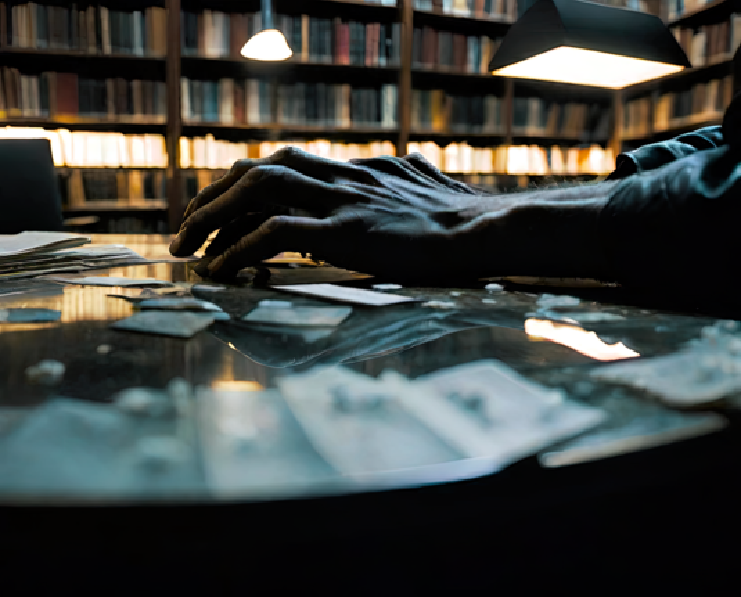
camera range to the shelf board seen at (288, 128) (m) ... 3.05
